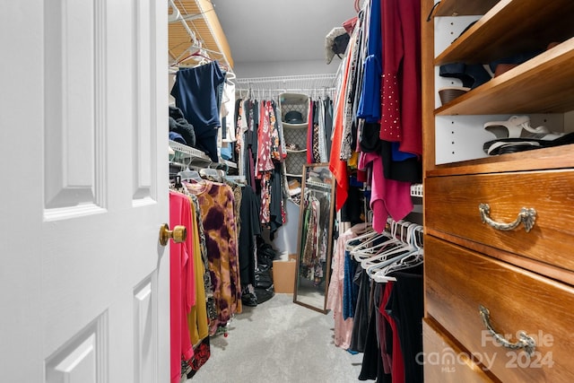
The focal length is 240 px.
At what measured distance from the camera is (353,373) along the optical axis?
145 centimetres

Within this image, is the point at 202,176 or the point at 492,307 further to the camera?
the point at 202,176

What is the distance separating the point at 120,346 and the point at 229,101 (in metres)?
1.89

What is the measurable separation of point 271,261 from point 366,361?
1620mm

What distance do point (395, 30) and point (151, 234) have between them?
1.02 meters

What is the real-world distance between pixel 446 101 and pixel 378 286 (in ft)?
2.57

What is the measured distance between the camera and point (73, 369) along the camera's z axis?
0.37 m

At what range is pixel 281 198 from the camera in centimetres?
268

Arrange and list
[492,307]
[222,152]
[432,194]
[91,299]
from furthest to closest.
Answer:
[222,152] → [432,194] → [492,307] → [91,299]

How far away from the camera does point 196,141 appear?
1729 millimetres

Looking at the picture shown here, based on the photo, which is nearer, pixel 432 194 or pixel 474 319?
pixel 474 319

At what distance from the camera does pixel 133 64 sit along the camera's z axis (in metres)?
0.56

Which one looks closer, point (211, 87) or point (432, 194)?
point (432, 194)

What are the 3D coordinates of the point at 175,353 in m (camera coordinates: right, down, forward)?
(-0.45, 0.66, 0.99)

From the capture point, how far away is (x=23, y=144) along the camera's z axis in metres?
0.29

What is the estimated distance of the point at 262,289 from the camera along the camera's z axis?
2.50 metres

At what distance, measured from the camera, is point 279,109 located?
106 inches

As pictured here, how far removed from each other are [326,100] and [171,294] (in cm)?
233

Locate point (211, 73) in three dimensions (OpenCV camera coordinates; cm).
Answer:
(-50, -78, 161)

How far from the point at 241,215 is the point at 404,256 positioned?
4.94 ft

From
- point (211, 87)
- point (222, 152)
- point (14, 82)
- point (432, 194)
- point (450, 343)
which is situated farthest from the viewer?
point (222, 152)

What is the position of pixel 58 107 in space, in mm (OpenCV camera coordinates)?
(-333, -123, 354)

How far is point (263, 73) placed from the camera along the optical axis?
3008mm
